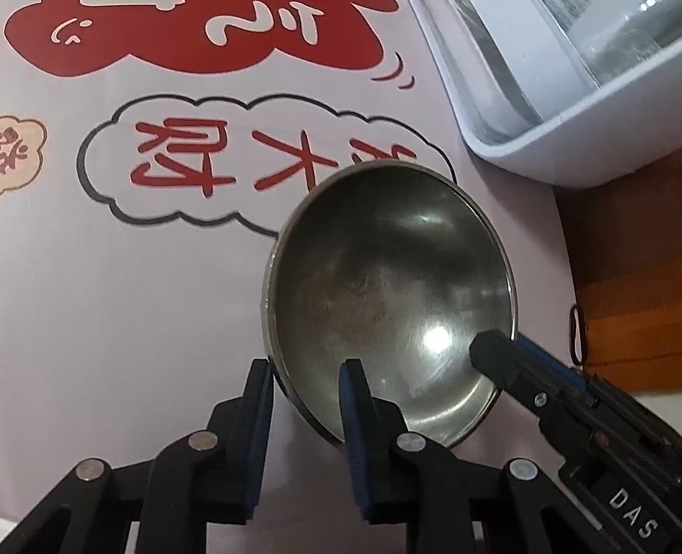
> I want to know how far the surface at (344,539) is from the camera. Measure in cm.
15.8 centimetres.
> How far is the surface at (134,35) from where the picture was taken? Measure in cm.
It's about 16.0 centimetres away.
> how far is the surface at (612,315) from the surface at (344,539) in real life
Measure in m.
Around 0.273 metres, point to point.
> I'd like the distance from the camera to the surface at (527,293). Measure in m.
Somewhere near 0.249 metres.
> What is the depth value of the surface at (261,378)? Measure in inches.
The camera is 4.1 inches from the surface at (261,378).
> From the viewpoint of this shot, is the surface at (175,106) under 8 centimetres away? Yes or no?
No
